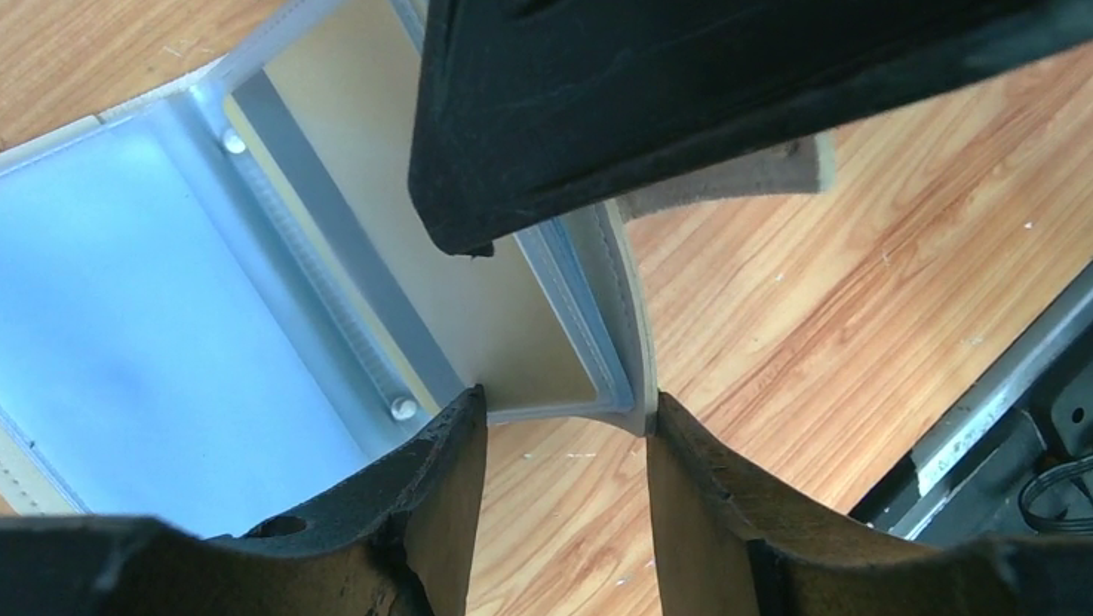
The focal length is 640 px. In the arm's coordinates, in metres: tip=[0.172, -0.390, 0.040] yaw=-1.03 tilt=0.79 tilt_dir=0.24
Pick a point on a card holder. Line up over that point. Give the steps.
Card holder: at (214, 324)
Spot straight below the gripper: (567, 405)
Gap right in the image ≈ -0.077 m
Gap up in the image ≈ 0.018 m
Image right, in the arm's axes = (cos(yaw), sin(yaw)) = (cos(-1.03), sin(-1.03)) = (0.515, -0.857)
Image up, in the arm's axes = (-sin(yaw), cos(yaw)) = (0.857, 0.515)
Move = gap right × image right + gap up × image up = -0.077 × (0.515, -0.857) + 0.018 × (0.857, 0.515) = (-0.024, 0.075) m
New position = tip + move = (0.172, -0.390) + (-0.024, 0.075) = (0.148, -0.315) m
Length of the move = √((-0.024)² + 0.075²) = 0.079 m
Lined up before moving (within 0.02 m)? 0.079 ≥ 0.02, so no
